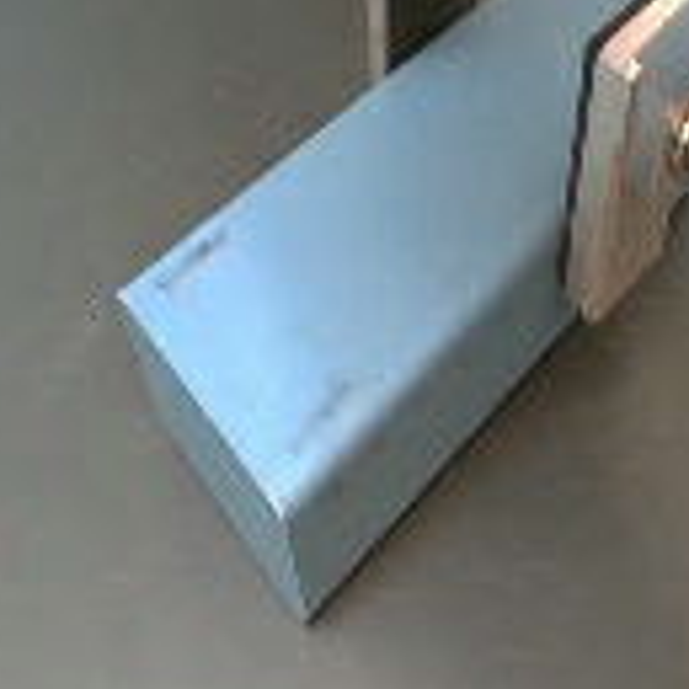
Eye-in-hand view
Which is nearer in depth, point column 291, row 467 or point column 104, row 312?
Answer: point column 291, row 467
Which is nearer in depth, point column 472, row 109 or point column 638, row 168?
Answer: point column 638, row 168
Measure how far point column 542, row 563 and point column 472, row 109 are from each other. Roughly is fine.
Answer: roughly 0.06 m
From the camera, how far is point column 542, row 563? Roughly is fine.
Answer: roughly 0.13 m
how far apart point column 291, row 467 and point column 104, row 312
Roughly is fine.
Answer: roughly 0.06 m
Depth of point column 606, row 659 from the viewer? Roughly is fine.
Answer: roughly 0.12 m
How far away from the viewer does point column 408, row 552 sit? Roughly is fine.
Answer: roughly 0.13 m
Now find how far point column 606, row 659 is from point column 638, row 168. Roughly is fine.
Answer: roughly 0.05 m
